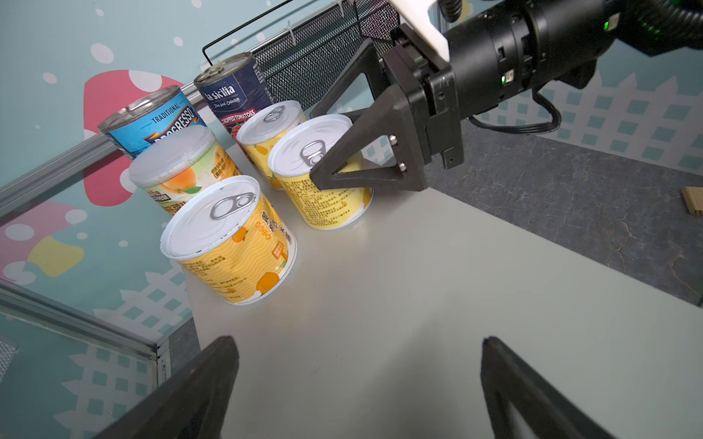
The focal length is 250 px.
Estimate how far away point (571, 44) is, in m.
0.145
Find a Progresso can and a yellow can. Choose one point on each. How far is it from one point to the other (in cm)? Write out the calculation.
Progresso can: at (162, 113), depth ~ 24.2 cm
Yellow can: at (225, 236), depth ~ 15.3 cm
Difference in the image plane ~ 15.2 cm
Depth difference = 24.2 - 15.3 = 8.9 cm
Distance = sqrt(difference in the image plane**2 + depth difference**2) = sqrt(15.2**2 + 8.9**2) = 17.6 cm
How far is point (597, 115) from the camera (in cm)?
61.4
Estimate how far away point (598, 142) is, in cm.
64.6
